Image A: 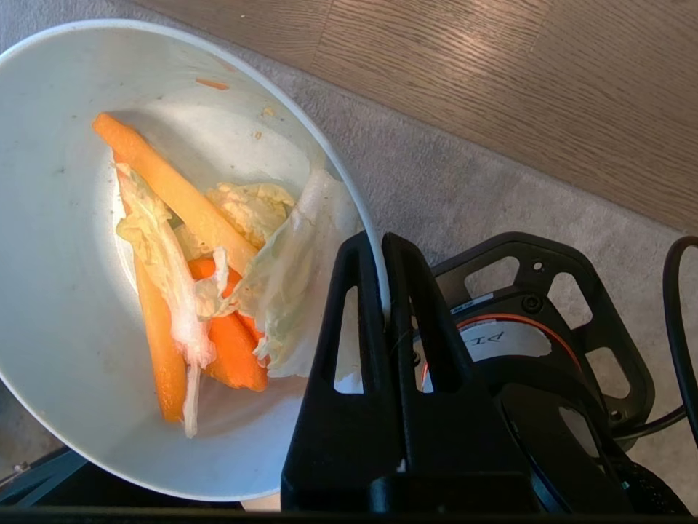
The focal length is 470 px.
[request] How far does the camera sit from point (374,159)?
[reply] 30.4 inches
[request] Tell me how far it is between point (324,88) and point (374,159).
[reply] 5.5 inches
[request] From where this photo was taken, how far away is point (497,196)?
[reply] 30.2 inches
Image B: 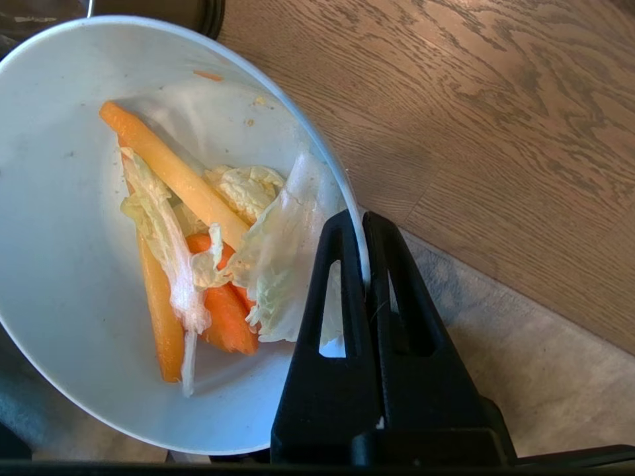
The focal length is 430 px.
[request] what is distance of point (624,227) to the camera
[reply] 27.5 inches
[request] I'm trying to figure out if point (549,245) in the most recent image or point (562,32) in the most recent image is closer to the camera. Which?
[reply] point (562,32) in the most recent image
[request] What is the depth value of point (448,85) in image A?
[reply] 28.8 inches
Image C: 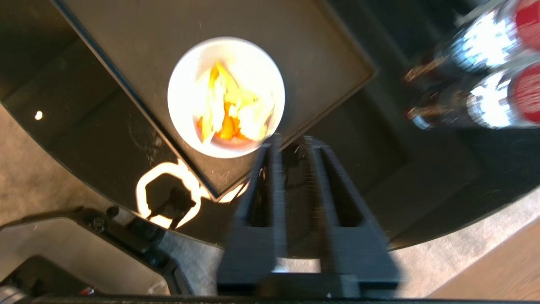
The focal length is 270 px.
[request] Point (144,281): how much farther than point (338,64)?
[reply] 9.0 inches
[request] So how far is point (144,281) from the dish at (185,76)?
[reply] 17.9 inches
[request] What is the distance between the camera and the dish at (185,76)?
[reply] 11.5 inches
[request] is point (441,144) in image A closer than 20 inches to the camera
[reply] no
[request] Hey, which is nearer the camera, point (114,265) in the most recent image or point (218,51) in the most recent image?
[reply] point (218,51) in the most recent image
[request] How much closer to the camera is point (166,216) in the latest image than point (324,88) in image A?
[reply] 16.4 inches
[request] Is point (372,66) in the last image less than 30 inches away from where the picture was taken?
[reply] yes
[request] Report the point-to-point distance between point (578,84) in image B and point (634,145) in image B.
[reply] 5.4 inches
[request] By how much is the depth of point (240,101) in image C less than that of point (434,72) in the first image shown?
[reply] 16.7 inches
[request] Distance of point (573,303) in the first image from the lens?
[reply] 30.1 inches
